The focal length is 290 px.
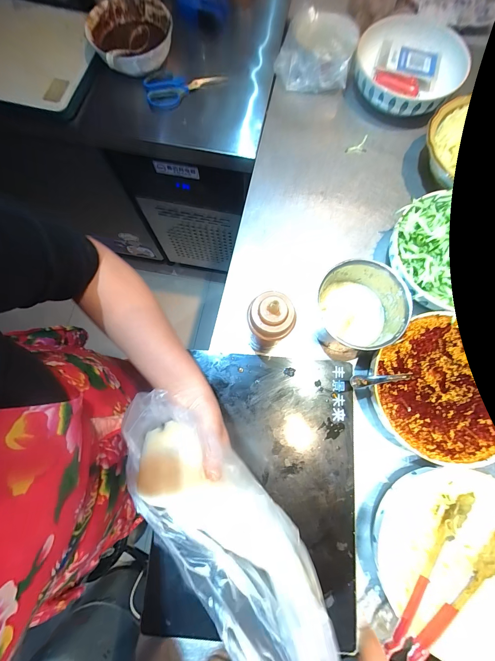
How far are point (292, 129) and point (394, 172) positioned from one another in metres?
0.239

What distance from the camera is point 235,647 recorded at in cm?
20.2

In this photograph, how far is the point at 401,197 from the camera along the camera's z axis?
59.8 centimetres

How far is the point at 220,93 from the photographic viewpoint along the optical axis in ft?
2.115

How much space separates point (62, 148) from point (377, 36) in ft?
2.499

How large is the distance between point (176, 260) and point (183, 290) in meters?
0.238

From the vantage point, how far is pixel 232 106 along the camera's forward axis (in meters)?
0.646

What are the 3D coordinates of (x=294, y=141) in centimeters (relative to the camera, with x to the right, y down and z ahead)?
(10.0, -40.4, 61.2)

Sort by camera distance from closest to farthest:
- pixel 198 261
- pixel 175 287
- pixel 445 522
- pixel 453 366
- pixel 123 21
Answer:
pixel 445 522 → pixel 453 366 → pixel 123 21 → pixel 198 261 → pixel 175 287

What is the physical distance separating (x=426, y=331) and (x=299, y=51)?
641 mm

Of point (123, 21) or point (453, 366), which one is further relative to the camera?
point (123, 21)

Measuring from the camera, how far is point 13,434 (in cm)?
18.1

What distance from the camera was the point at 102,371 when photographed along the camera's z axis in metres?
0.453

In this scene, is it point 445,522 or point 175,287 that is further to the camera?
point 175,287

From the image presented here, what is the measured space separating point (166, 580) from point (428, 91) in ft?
3.547

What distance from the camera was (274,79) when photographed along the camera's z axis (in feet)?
2.168

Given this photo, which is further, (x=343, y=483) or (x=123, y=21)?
(x=123, y=21)

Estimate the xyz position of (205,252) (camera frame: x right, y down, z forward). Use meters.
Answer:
(-0.157, -0.292, 1.069)

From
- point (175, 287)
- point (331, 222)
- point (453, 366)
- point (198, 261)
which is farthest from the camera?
point (175, 287)

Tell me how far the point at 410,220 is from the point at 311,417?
1.244 ft

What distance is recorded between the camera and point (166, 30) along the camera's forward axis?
0.629m

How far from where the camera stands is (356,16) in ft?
2.097

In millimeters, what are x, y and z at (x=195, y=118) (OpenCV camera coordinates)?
(-113, -459, 620)
